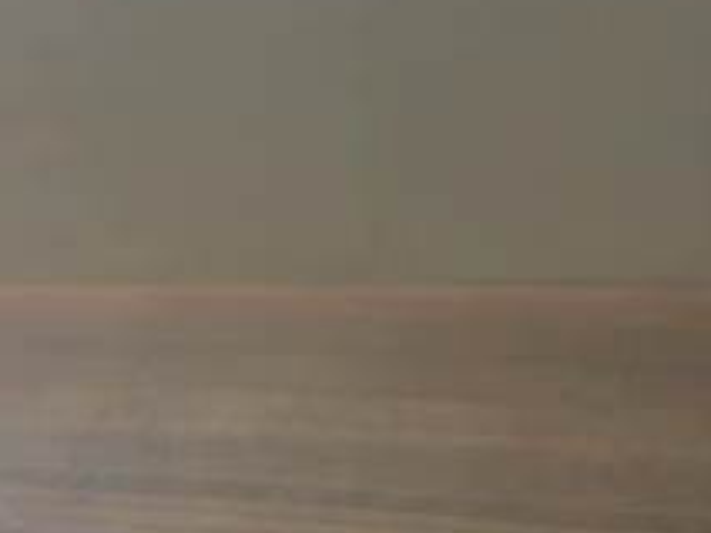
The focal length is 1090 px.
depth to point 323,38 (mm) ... 626
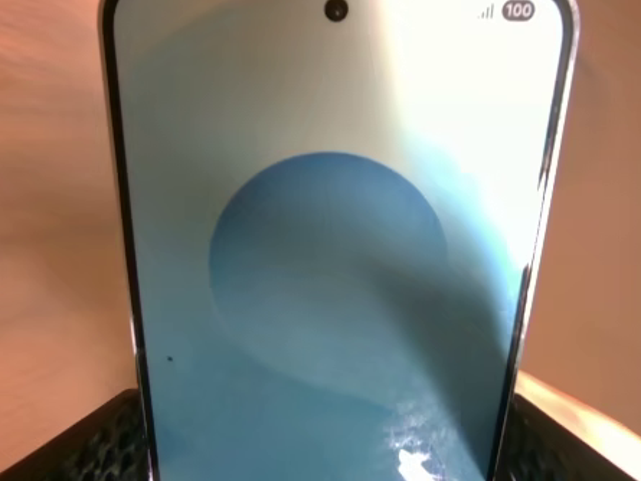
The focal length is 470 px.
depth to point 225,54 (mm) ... 73
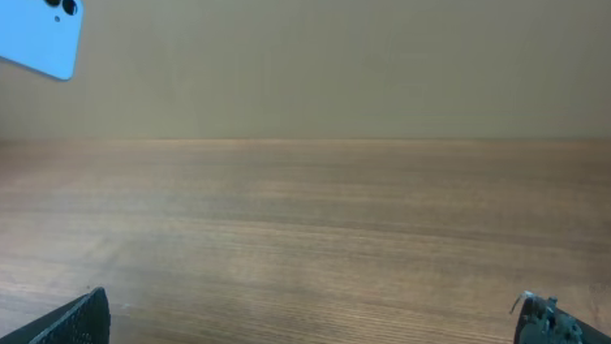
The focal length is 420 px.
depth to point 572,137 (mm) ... 558
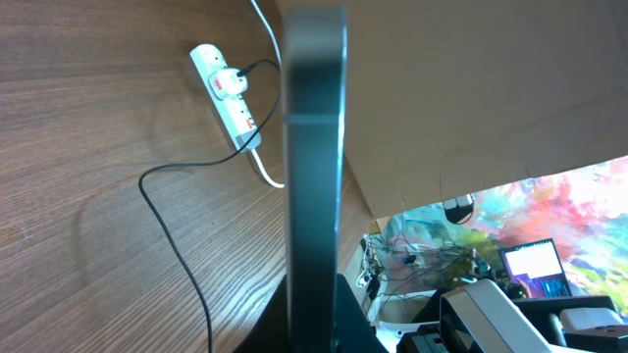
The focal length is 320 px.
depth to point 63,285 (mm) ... 331
